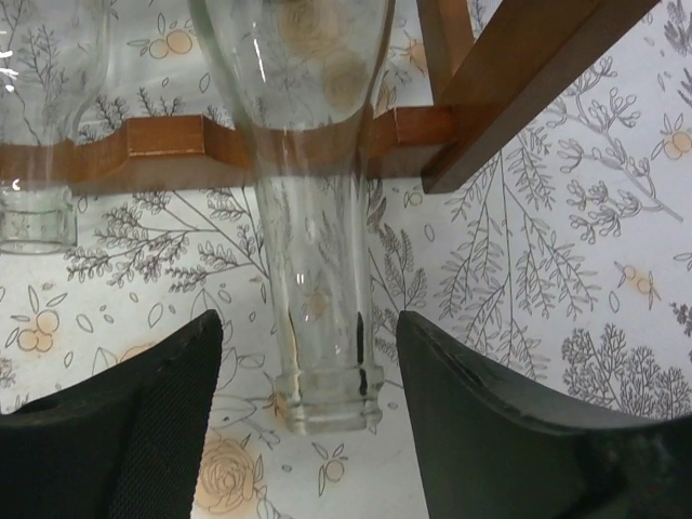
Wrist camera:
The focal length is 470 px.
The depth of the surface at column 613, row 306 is 21.8 centimetres.
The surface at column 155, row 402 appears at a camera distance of 8.1 centimetres.
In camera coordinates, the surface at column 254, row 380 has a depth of 18.5 centimetres.
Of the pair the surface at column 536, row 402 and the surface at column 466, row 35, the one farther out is the surface at column 466, row 35.
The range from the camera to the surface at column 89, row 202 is 18.9 centimetres.
